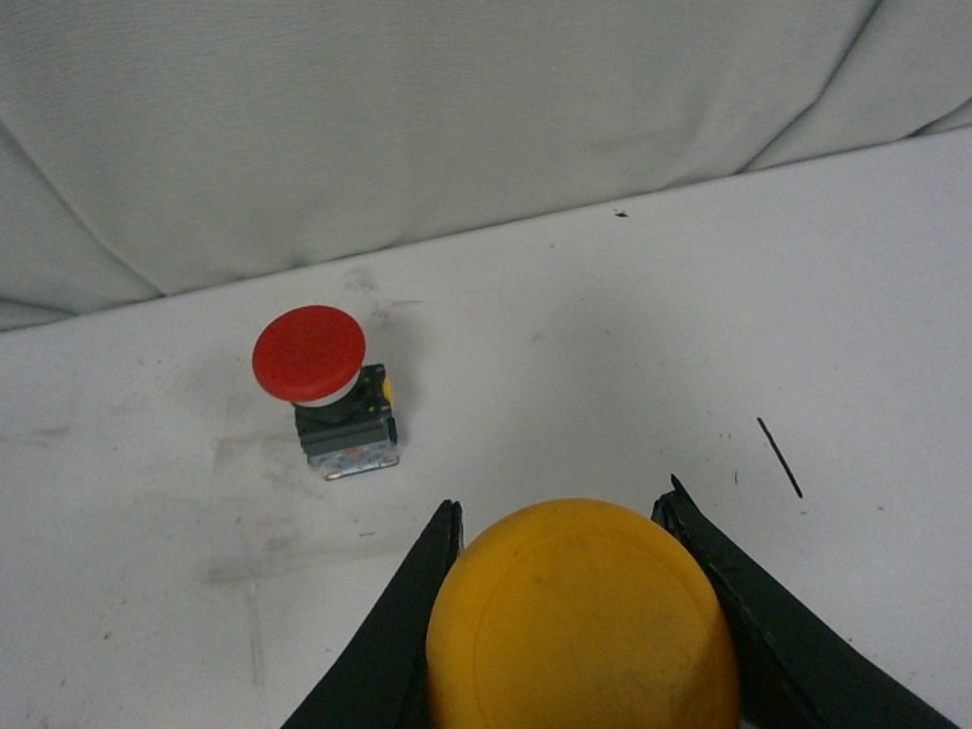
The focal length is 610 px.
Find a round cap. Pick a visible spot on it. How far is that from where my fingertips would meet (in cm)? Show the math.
Where the fingertips would meet: pixel (534, 507), depth ≈ 10.0 cm
Round cap: pixel (309, 353), depth ≈ 20.2 cm
Forward = object depth - fingertip depth = 20.2 - 10.0 = 10.2 cm
Right of the fingertips ≈ -6.7 cm
Down from the fingertips ≈ -2.9 cm
Total distance = sqrt(forward^2 + right^2 + down^2) = sqrt(10.2^2 + (-6.7)^2 + (-2.9)^2) = 12.5 cm
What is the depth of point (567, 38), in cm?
22.9
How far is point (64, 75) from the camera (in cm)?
19.2
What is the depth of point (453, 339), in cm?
29.3
